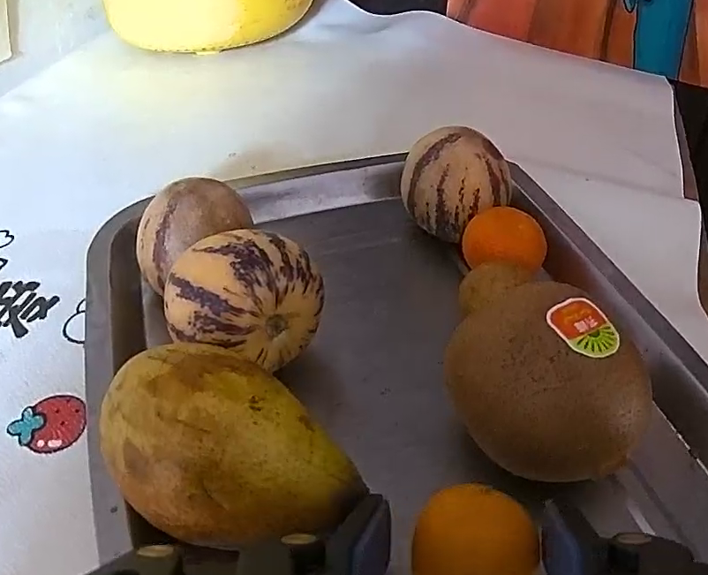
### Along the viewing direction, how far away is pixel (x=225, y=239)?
21.1 cm

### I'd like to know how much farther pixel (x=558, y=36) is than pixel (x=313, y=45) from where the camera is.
26.2 cm

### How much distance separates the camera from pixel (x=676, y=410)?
20.6 cm

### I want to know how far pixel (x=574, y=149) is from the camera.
37.2 cm

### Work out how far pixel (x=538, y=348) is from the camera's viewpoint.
17.4 cm

